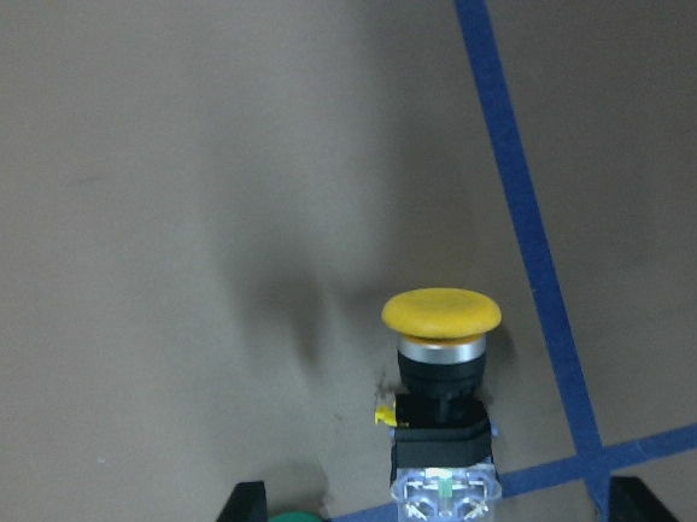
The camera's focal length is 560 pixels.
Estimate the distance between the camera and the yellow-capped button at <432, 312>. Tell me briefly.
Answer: The camera is 166 mm from the yellow-capped button at <432, 312>.
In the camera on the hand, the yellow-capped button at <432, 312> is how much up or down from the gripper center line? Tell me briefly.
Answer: Shift 50 mm up to line up.
